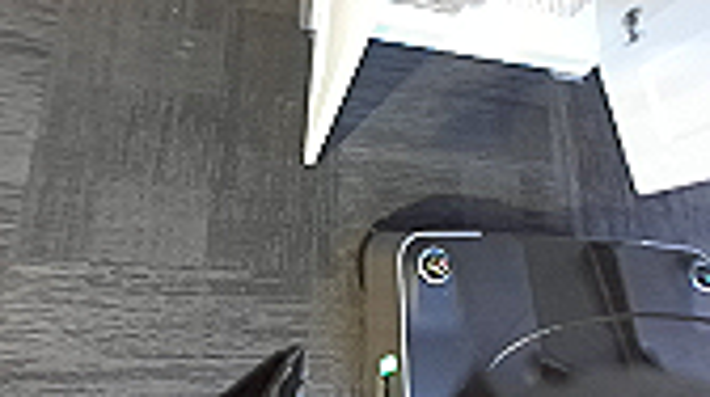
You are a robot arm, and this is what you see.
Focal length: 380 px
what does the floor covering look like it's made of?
it looks like woven or textile carpet.
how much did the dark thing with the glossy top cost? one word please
unknown
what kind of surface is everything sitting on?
it's a grey, streaky-patterned carpeted floor.
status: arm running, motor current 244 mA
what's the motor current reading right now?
the motor current is 244 mA.
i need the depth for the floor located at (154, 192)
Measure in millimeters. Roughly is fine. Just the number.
770
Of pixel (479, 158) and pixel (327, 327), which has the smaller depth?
pixel (327, 327)
